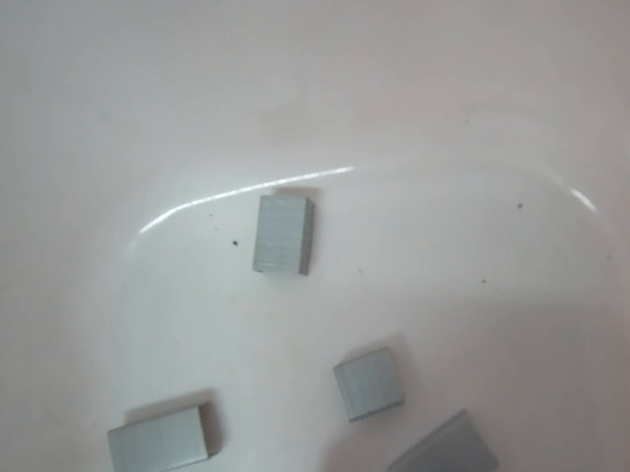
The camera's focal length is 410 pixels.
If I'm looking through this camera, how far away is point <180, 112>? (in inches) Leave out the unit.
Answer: 4.1
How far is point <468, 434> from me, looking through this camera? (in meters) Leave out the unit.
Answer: 0.089
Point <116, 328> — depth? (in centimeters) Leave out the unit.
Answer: 11.9
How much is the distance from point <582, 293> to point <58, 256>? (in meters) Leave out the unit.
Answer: 0.121
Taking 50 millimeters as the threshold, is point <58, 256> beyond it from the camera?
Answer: Yes.
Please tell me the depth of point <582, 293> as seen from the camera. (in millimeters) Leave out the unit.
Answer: 86
